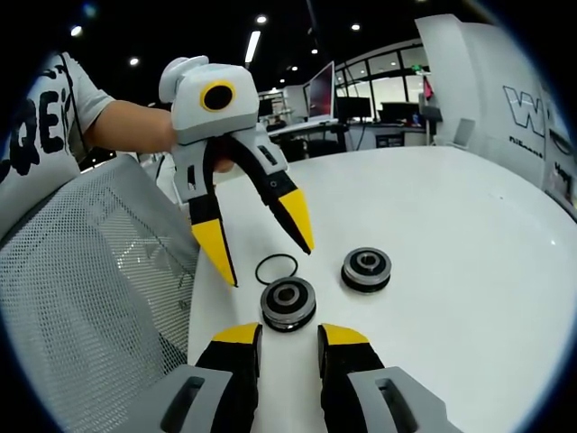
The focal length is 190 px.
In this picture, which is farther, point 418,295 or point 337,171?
point 337,171

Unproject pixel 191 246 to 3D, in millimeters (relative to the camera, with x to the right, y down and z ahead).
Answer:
(-148, 23, 261)

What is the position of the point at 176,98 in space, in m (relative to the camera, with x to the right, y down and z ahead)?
(-0.086, -0.101, 0.100)

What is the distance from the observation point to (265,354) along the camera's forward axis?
115mm

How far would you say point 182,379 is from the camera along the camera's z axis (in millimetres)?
46

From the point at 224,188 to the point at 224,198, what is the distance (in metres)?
0.073

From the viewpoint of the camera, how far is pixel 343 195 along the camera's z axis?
308 mm

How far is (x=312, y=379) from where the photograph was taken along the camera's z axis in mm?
95

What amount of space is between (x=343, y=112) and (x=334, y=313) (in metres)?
2.601

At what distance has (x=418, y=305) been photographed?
4.73 inches

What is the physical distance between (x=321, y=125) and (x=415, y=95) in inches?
126.03

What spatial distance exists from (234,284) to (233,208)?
0.239 m

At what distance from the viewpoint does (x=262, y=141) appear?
159mm

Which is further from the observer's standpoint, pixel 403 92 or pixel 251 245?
pixel 403 92

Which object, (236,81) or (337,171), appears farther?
(337,171)

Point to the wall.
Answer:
[526,101]

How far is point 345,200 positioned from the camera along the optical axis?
290 millimetres

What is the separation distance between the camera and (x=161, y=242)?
208mm
